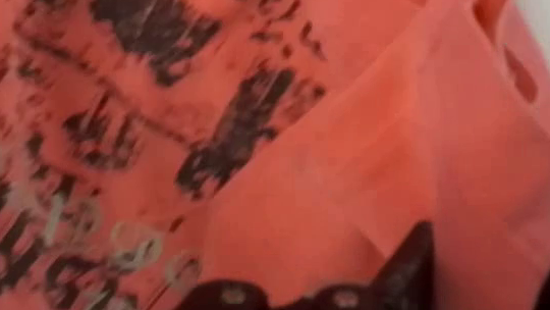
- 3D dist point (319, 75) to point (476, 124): 0.12 m
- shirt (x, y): (150, 13)
